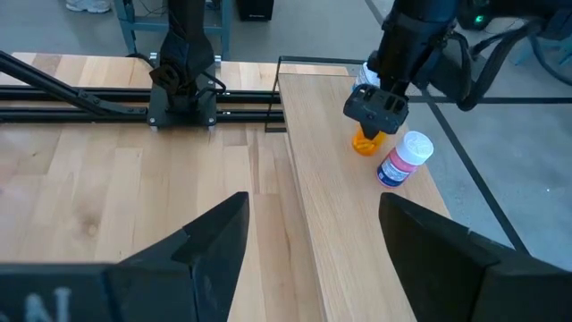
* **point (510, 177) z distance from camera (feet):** 5.4
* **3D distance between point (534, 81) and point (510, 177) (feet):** 4.0
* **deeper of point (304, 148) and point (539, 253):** point (539, 253)
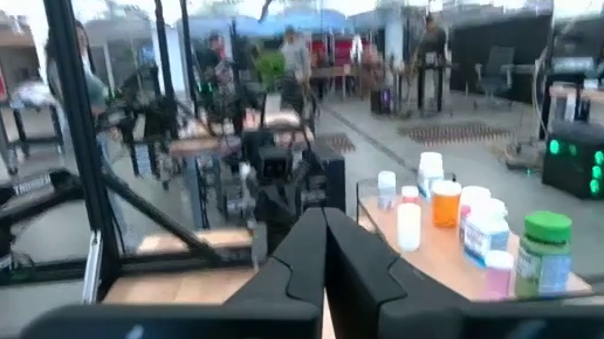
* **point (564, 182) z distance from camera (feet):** 10.7
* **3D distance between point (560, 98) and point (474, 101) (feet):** 5.0
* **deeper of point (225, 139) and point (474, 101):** point (474, 101)
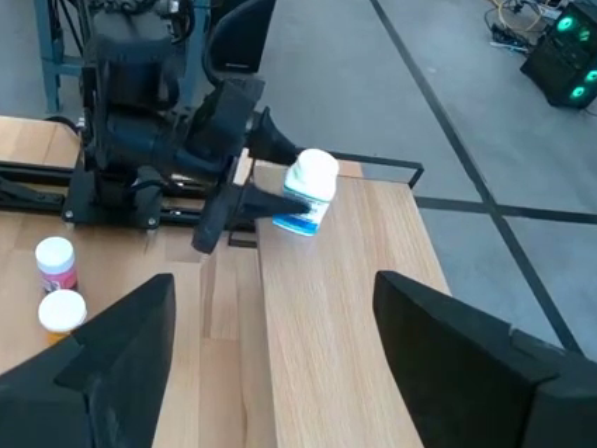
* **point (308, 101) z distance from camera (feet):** 6.8
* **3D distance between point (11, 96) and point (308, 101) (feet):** 4.1
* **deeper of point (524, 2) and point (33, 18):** point (524, 2)
